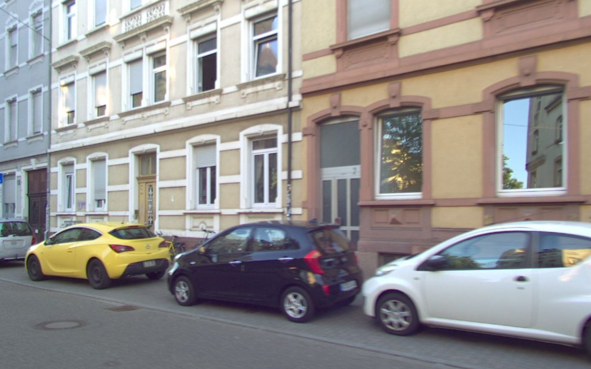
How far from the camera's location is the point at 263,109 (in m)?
13.0

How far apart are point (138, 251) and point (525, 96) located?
8.92m

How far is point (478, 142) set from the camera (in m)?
9.94

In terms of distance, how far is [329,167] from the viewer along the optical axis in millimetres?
12181

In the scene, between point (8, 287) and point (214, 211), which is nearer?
point (8, 287)

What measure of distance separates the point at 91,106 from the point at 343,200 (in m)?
12.0

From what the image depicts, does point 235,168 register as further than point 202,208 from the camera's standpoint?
No

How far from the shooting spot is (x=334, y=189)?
12.1m

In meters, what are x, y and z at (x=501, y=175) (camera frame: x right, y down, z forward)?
(4.09, -0.18, 9.91)

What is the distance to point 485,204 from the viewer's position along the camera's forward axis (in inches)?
385

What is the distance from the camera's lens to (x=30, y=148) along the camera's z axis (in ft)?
70.2

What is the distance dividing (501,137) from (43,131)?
1890cm

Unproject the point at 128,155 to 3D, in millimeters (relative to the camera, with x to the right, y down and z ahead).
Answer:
(-6072, -1023, 16812)

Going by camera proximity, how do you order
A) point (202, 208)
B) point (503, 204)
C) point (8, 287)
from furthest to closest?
point (202, 208), point (8, 287), point (503, 204)

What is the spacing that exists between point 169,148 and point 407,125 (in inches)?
298

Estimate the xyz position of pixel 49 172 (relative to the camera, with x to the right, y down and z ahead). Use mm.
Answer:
(-10894, -545, 20168)

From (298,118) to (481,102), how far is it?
4478 millimetres

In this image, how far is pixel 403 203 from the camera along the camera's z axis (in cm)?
1069

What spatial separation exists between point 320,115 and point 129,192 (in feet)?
27.1

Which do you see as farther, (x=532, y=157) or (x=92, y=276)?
(x=532, y=157)

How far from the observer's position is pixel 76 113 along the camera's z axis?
62.8 feet

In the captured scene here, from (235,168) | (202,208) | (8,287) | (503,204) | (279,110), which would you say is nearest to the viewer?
(503,204)

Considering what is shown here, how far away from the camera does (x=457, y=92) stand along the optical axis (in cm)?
1020
